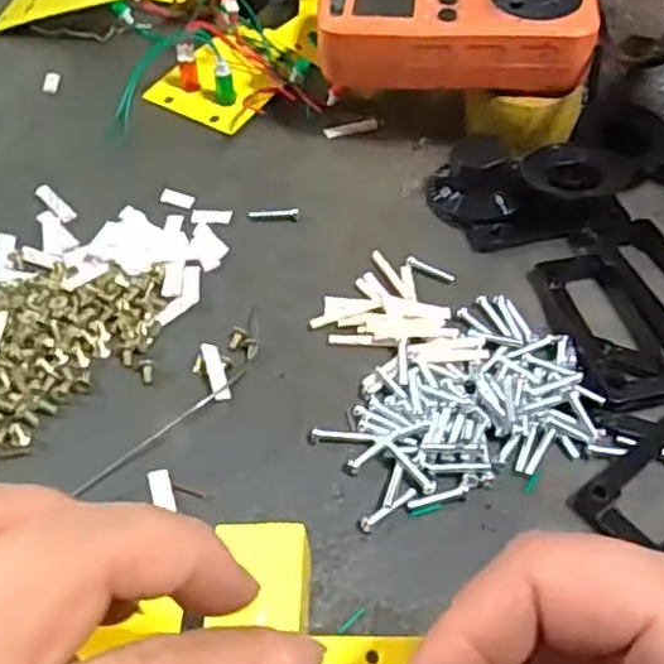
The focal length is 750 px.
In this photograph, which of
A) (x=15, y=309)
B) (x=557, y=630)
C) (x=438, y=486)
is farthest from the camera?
(x=15, y=309)

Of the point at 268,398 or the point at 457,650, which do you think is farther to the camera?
the point at 268,398

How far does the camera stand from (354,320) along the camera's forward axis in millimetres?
314

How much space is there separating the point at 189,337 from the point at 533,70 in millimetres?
197

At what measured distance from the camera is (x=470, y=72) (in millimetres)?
346

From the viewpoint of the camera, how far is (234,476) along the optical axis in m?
0.27

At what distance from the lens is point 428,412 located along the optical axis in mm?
282

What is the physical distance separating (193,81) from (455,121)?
0.468 feet

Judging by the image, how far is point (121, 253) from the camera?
32.9cm

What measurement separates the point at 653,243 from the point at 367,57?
0.517 ft

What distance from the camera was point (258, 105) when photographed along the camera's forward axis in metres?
0.40

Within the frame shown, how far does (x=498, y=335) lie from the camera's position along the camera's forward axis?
0.31 metres

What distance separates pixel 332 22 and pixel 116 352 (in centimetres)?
17.7

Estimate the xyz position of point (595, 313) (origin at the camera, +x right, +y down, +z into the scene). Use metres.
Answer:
(0.115, -0.008, 0.325)

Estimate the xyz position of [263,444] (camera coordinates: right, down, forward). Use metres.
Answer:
(-0.025, 0.042, 0.282)

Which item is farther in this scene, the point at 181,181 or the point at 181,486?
the point at 181,181

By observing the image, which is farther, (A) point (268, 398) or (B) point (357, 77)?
(B) point (357, 77)

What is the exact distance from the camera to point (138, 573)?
5.67 inches

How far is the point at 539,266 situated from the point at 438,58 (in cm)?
10.7

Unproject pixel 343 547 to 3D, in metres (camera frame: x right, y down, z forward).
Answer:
(0.004, 0.073, 0.257)

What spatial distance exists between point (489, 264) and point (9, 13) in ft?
1.06

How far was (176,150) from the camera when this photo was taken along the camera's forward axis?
382 millimetres

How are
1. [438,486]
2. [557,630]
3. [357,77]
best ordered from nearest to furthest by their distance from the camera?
[557,630]
[438,486]
[357,77]
